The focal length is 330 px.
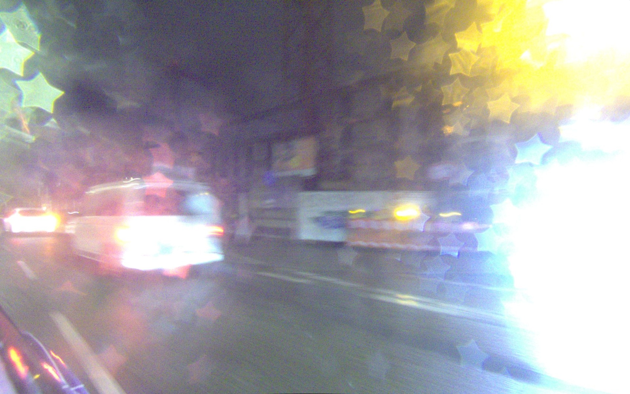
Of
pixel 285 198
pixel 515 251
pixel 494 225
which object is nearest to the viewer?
pixel 494 225

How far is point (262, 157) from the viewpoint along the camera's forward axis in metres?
28.7

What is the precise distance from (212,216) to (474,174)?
9.00 m

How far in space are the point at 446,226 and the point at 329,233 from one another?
3.92 metres

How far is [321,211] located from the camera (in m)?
12.1

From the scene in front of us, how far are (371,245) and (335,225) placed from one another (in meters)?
1.58

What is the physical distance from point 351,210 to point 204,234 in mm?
6226

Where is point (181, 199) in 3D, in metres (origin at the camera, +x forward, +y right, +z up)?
(6.03, -2.37, -0.06)

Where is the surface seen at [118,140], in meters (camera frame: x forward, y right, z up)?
(13.12, -7.66, 2.16)

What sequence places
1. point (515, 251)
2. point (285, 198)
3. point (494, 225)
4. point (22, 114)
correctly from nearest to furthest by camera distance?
point (494, 225) < point (515, 251) < point (285, 198) < point (22, 114)

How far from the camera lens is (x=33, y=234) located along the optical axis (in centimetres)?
1609

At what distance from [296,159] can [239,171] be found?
47.5 ft

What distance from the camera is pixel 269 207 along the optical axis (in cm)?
1375

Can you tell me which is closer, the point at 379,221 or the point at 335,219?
the point at 379,221

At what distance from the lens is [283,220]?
52.9 ft

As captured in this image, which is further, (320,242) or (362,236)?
(320,242)

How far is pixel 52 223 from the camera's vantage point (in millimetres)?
16725

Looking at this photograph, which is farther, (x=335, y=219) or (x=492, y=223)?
(x=335, y=219)

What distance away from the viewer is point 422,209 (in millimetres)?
10614

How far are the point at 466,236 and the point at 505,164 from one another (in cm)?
297

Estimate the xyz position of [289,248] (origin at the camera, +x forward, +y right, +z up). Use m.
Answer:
(11.72, -0.74, -1.81)

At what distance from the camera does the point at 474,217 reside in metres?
10.3

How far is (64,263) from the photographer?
8275mm
